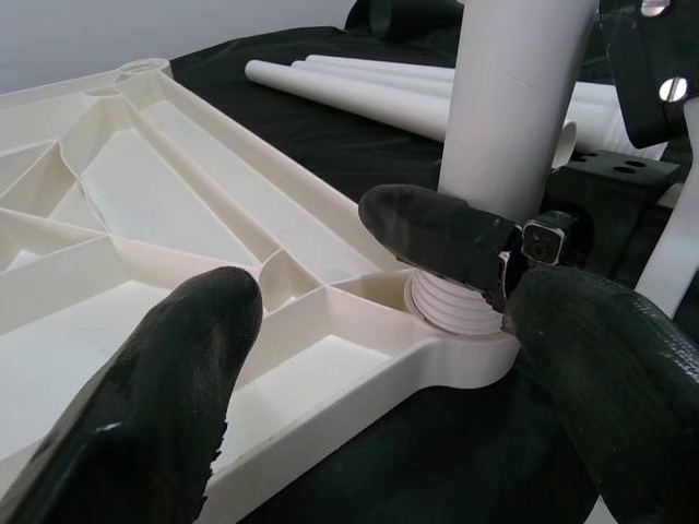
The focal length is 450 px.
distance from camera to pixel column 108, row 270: 231 millimetres.
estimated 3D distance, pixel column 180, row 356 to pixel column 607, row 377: 67 millimetres.
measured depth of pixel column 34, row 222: 253 millimetres.
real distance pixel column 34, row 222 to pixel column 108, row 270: 67 millimetres.
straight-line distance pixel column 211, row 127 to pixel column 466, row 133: 263 millimetres.
